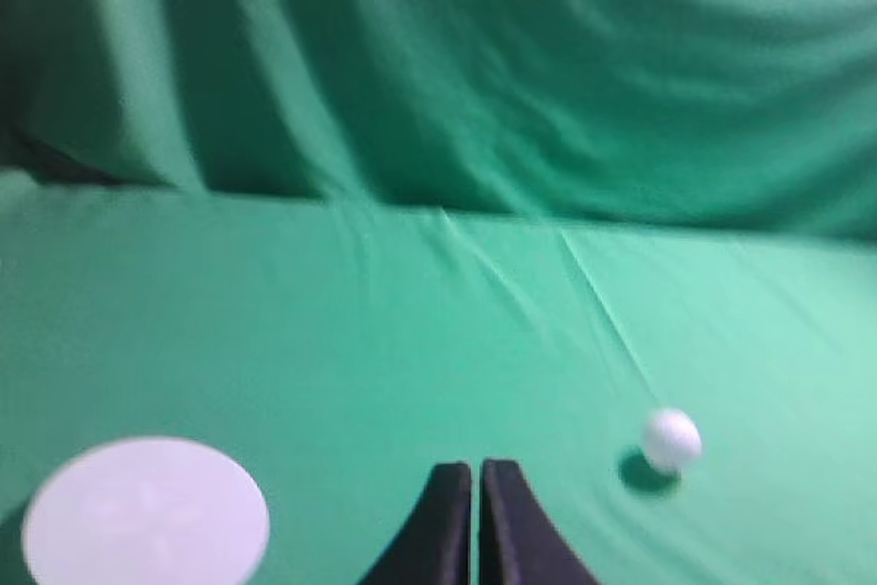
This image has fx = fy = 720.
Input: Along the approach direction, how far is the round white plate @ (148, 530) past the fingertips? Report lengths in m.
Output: 0.217m.
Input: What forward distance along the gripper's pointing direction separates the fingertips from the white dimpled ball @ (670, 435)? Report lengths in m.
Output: 0.329m.
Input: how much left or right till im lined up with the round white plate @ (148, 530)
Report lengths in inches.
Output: 6.8in to the left.
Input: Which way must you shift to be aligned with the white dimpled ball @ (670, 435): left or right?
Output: Right.
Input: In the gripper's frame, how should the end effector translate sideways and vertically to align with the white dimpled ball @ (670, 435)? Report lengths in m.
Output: 0.132m to the right and 0.171m down.
